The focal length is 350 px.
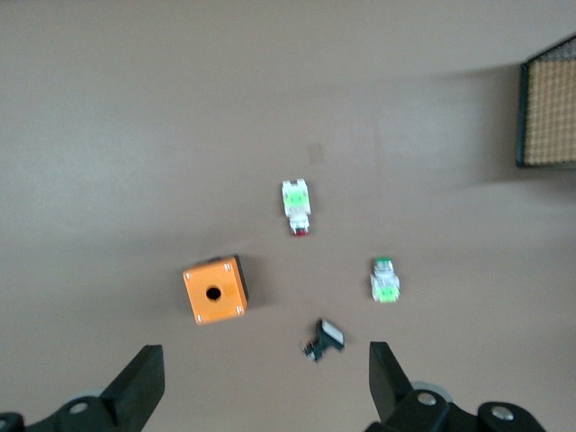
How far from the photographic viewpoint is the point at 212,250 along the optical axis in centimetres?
54.8

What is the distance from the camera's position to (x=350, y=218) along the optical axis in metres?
0.543

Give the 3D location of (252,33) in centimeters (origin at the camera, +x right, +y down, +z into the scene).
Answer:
(-5.7, -27.5, 51.3)

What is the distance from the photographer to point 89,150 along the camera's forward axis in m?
0.530

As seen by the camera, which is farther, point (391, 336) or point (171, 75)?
point (391, 336)

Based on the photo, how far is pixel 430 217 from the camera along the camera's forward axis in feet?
1.782

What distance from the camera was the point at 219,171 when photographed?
1.755ft

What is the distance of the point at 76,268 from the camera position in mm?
551

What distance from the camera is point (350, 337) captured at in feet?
1.851

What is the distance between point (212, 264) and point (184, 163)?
0.161 meters

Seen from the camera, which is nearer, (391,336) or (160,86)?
(160,86)

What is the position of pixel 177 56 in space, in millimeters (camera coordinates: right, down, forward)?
(-168, -244, 516)

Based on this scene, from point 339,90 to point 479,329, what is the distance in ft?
1.450

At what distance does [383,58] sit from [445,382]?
0.527m

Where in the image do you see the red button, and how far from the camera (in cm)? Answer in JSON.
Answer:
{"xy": [297, 205], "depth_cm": 51.6}

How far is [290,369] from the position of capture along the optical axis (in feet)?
1.870

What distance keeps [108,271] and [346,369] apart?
1.365 feet
